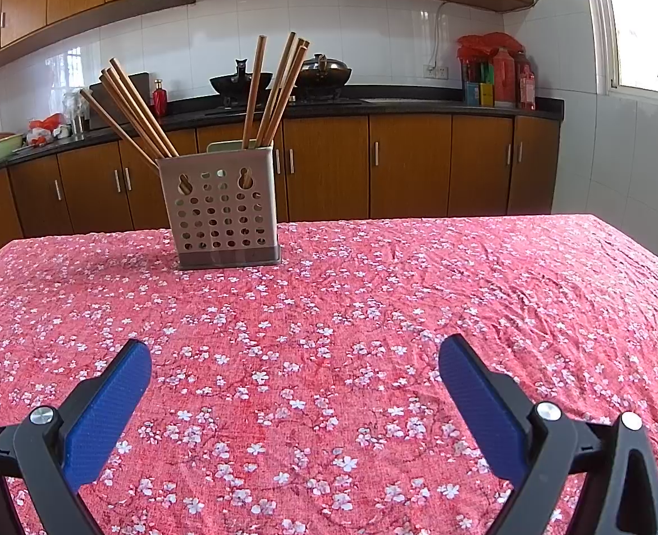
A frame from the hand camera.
I need the actual distance from the spot at (179, 470) to the spot at (82, 320), not the on-screen one.
1. 12 cm
2. 23 cm
2
Next, the distance between the spot at (470, 181) and the spot at (492, 226).
1. 65 cm
2. 123 cm
3. 236 cm
2
Let me know the depth of the spot at (82, 320).
1. 5 cm
2. 9 cm
3. 30 cm
4. 16 cm
3
